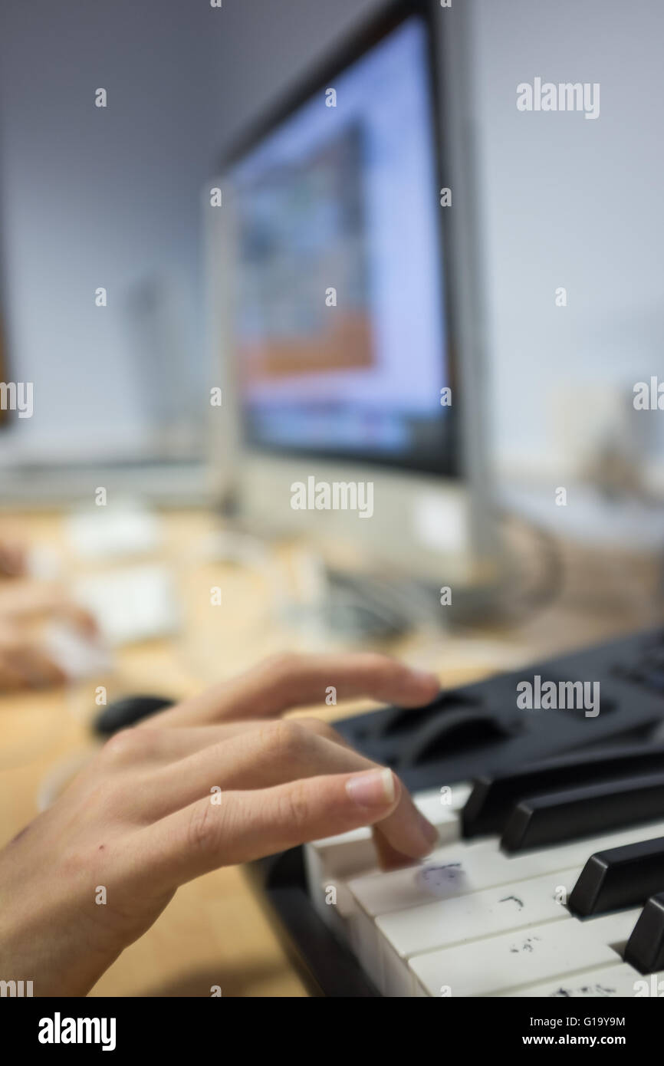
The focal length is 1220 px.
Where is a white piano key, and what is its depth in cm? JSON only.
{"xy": [524, 956], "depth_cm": 36.5}
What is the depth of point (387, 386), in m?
0.765
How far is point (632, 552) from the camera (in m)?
0.730
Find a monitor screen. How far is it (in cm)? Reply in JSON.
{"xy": [347, 268], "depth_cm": 80.8}
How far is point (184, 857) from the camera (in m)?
0.381
